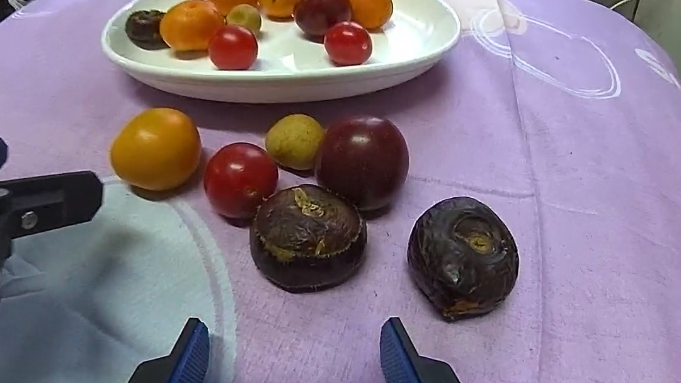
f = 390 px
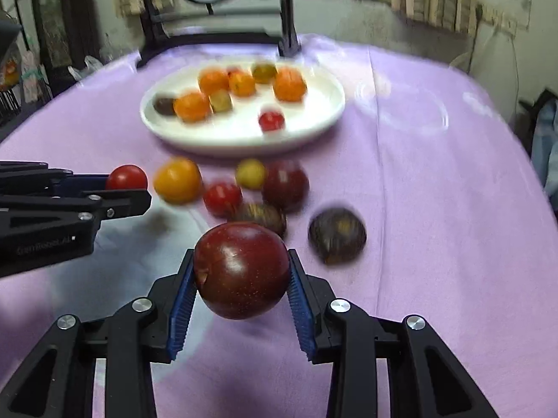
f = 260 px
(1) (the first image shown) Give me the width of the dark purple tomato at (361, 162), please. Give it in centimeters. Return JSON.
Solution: {"answer_cm": 3.6}
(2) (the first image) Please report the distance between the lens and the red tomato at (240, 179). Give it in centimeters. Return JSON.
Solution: {"answer_cm": 14.7}
